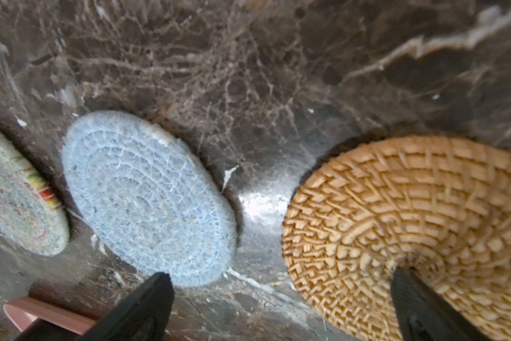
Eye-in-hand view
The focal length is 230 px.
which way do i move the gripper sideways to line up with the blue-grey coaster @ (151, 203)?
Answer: Left.
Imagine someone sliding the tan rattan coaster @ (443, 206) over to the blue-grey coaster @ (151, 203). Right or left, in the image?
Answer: Left.
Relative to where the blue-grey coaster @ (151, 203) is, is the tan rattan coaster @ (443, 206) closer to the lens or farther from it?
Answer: Closer.
